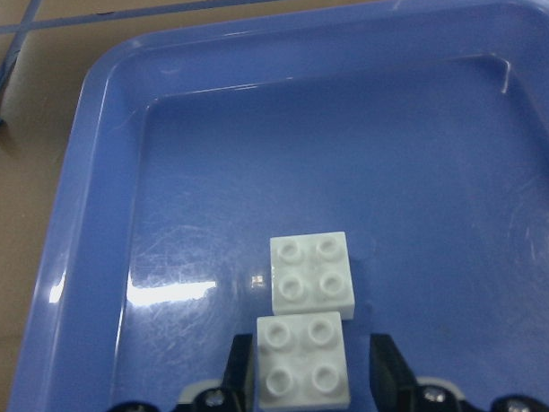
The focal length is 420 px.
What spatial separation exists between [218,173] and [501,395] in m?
0.16

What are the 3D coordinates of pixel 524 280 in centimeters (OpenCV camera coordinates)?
(10.6, 3.2, 17.5)

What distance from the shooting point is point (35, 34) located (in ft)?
1.03

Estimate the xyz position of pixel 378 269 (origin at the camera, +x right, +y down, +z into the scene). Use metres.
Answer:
(0.046, 0.028, 0.186)

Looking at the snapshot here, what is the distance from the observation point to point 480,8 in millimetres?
230

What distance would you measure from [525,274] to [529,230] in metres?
0.02

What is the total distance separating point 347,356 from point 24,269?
0.16m

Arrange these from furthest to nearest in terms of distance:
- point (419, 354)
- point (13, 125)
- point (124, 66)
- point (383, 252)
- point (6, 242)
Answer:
1. point (13, 125)
2. point (124, 66)
3. point (6, 242)
4. point (383, 252)
5. point (419, 354)

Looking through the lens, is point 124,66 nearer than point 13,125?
Yes

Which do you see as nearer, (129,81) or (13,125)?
(129,81)

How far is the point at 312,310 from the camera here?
16.2 centimetres

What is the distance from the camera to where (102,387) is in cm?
17.1

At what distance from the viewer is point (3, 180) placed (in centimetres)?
24.1

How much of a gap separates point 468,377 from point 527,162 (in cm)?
11.2

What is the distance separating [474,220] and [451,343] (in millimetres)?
59

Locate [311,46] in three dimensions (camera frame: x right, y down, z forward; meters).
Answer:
(0.022, -0.092, 0.241)

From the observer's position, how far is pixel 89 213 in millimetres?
192

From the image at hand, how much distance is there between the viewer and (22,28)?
1.051 feet

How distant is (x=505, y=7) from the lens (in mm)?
227

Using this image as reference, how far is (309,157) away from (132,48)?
12.0 cm

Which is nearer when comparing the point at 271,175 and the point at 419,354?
the point at 419,354

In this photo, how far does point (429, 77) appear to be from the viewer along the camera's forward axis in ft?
0.80

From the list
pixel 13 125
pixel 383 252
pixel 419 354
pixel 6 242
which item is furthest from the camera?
pixel 13 125
